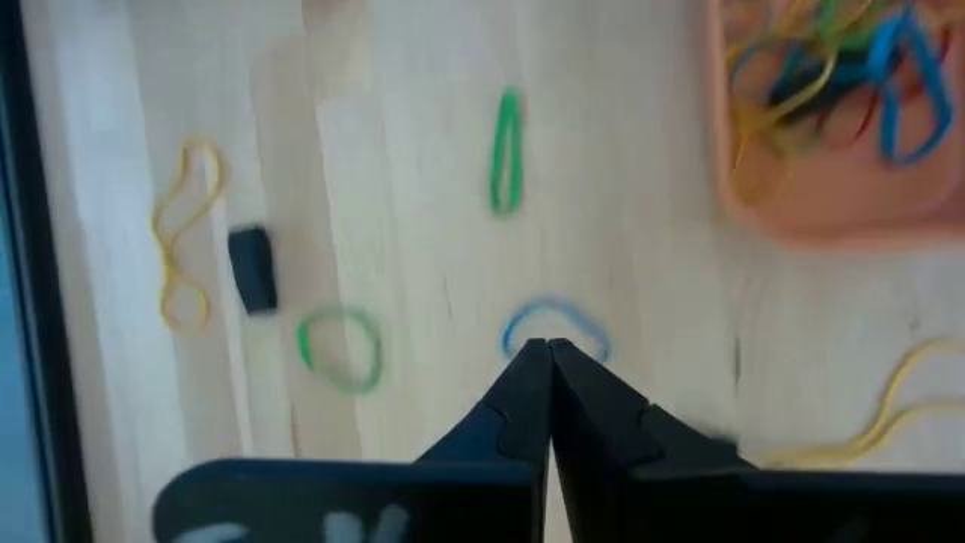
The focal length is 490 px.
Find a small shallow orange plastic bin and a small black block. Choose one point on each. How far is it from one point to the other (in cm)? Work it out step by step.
Small shallow orange plastic bin: pixel (830, 198), depth ~ 25.4 cm
Small black block: pixel (249, 243), depth ~ 31.7 cm
Gap across the image ~ 33.5 cm
Depth gap = 31.7 - 25.4 = 6.3 cm
Distance = sqrt(gap across the image**2 + depth gap**2) = sqrt(33.5**2 + 6.3**2) = 34.1 cm
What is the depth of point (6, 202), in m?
0.362
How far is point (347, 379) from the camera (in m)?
0.323
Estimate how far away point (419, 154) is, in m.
0.308
